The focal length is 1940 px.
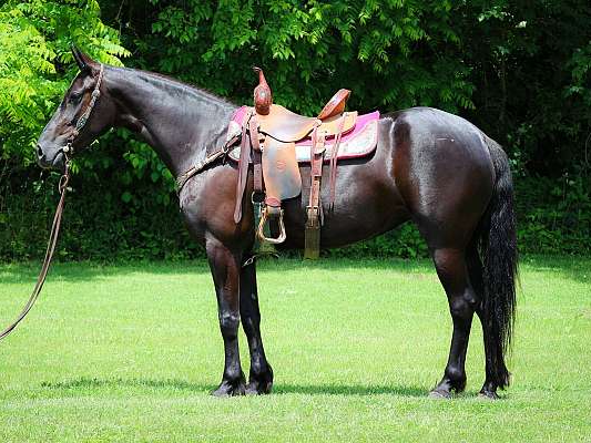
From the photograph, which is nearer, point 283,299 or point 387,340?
point 387,340

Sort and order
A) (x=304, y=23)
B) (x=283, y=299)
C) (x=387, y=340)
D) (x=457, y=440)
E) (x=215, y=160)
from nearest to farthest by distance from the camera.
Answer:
(x=457, y=440)
(x=215, y=160)
(x=387, y=340)
(x=283, y=299)
(x=304, y=23)

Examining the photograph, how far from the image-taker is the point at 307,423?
11.3 m

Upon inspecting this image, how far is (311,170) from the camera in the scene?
13066 millimetres

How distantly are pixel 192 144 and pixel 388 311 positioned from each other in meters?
9.94

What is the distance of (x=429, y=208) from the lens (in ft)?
41.8

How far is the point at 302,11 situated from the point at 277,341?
12371 mm

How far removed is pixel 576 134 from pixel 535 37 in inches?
85.6

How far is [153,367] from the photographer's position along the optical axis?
16810 mm

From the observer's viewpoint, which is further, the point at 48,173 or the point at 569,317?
the point at 48,173

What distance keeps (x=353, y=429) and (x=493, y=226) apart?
247 cm

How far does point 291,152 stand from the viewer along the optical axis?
13.0 metres

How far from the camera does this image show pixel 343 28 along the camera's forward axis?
1215 inches

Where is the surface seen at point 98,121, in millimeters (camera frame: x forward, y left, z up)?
(13645, 1391, 707)

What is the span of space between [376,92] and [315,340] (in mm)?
14645

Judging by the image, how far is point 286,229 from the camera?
43.5 ft

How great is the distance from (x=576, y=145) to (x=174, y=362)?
20585 mm

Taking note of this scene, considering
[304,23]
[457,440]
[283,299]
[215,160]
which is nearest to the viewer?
[457,440]

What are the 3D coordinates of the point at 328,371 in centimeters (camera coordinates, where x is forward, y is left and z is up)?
(1616, -28, -125)

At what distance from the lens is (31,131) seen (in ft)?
93.2

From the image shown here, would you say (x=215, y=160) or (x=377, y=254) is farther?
(x=377, y=254)

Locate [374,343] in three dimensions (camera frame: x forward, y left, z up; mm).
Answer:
(19160, -779, -1212)

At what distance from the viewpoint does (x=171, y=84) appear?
45.4ft
